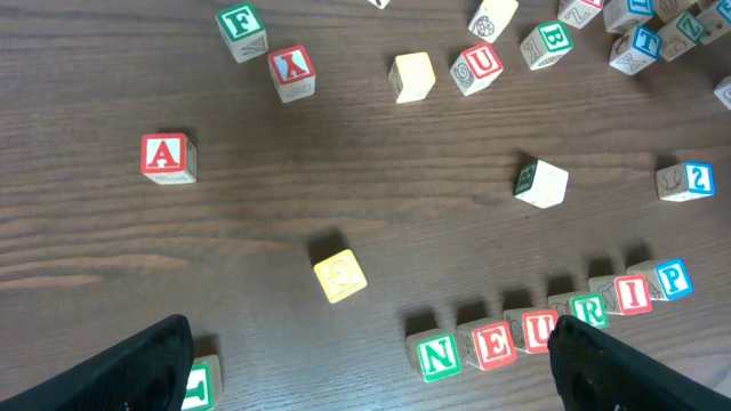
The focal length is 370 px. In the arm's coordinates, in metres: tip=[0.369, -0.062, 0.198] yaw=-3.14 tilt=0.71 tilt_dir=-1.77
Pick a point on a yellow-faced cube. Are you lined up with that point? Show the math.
Yellow-faced cube: at (340, 277)
Where the gripper would land, going straight down: (319, 309)
Offset right in the image ≈ 0.012 m
Offset up in the image ≈ 0.023 m
Image right, in the arm's axes = (cos(yaw), sin(yaw)) = (cos(-3.14), sin(-3.14)) = (-1.000, -0.002)
Image up, in the arm's axes = (-sin(yaw), cos(yaw)) = (0.002, -1.000)
Move = offset right * image right + offset up * image up = 0.012 * (-1.000, -0.002) + 0.023 * (0.002, -1.000) = (-0.012, -0.023) m
New position = tip + move = (0.369, -0.062) + (-0.012, -0.023) = (0.357, -0.085) m
Distance to move = sqrt((-0.012)^2 + (-0.023)^2) = 0.026 m
Lined up (within 0.02 m)? 0.026 >= 0.02, so no
